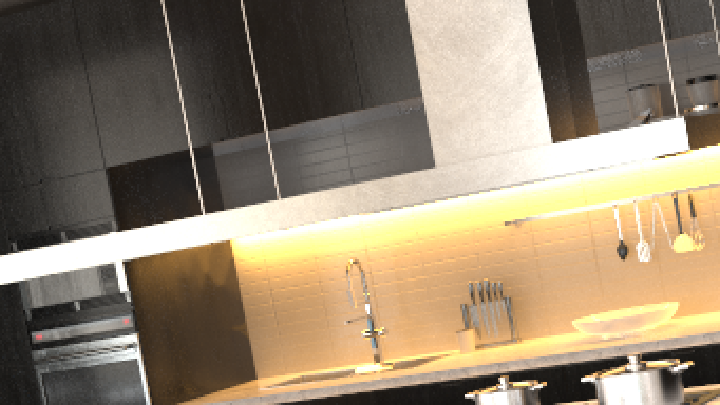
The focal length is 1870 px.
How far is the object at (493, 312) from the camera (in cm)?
925.9
